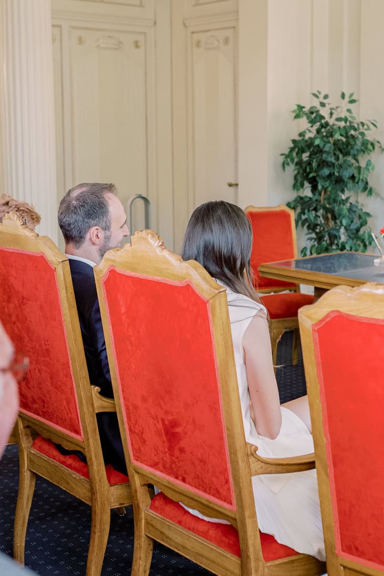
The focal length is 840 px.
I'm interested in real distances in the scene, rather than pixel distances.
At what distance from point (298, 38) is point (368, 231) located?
1.75 metres

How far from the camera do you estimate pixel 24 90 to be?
5521 mm

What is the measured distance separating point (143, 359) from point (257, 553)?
566 millimetres

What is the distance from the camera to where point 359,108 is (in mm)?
7012

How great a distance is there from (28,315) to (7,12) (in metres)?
3.42

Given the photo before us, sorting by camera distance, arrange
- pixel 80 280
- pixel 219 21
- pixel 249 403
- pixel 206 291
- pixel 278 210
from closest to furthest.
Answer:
pixel 206 291
pixel 249 403
pixel 80 280
pixel 278 210
pixel 219 21

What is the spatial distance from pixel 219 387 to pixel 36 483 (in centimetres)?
207

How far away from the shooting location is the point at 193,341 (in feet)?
6.72

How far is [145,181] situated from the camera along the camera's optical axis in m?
8.15

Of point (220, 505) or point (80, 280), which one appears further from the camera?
point (80, 280)

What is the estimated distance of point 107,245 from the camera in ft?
9.99

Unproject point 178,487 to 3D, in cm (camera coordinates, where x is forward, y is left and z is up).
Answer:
(227, 4, -53)

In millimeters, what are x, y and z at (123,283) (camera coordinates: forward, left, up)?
(2234, 182, 14)

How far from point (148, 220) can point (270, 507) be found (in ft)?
20.3

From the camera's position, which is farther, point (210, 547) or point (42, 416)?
point (42, 416)

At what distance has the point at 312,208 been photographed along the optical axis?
6937 millimetres

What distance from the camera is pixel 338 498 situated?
1.83m

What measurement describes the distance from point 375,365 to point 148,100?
6734 millimetres

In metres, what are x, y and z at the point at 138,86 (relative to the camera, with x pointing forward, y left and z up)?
(7.99, 0.51, 1.92)

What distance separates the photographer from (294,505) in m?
2.17

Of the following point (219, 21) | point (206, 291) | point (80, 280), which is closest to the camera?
point (206, 291)

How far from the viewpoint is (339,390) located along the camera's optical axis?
5.71ft

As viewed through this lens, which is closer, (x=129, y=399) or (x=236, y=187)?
(x=129, y=399)
